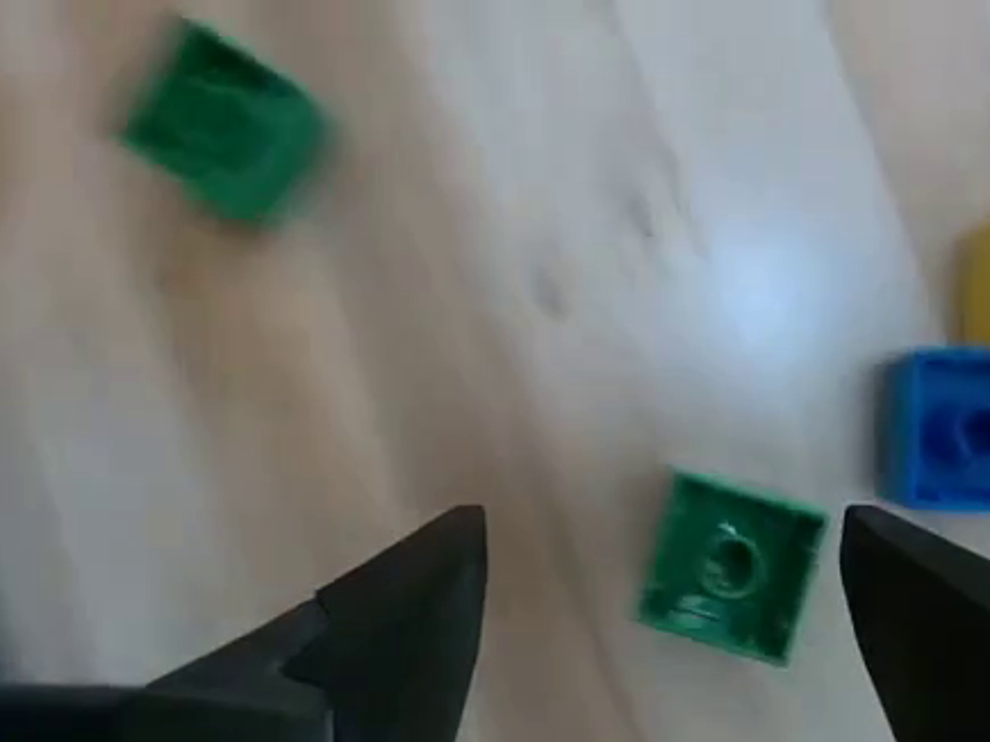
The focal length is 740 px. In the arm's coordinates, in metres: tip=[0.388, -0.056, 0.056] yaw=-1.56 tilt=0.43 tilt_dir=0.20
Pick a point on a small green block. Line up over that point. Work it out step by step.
Small green block: pixel (731, 565)
Where the gripper would land: (662, 517)
Gap right in the image ~ 0.013 m
Gap up in the image ~ -0.009 m
Image right, in the arm's axes = (cos(yaw), sin(yaw)) = (cos(-1.56), sin(-1.56)) = (0.011, -1.000)
Image up, in the arm's axes = (-sin(yaw), cos(yaw)) = (1.000, 0.011)
Move = gap right * image right + gap up * image up = 0.013 * (0.011, -1.000) + (-0.009) * (1.000, 0.011) = (-0.009, -0.013) m
Target = tip + move = (0.388, -0.056) + (-0.009, -0.013) = (0.379, -0.069) m
Distance to move = sqrt((-0.009)**2 + (-0.013)**2) = 0.016 m
Lined up before the move (within 0.02 m)? 0.016 < 0.02, so yes
